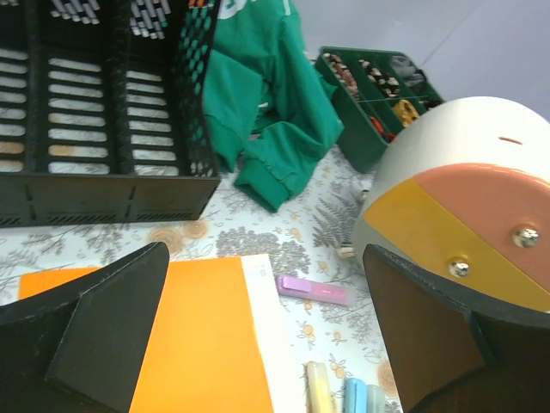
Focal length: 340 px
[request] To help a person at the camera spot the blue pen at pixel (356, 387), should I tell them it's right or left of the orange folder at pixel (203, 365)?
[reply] right
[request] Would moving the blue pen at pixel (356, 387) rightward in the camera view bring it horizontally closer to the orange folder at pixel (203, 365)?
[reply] no
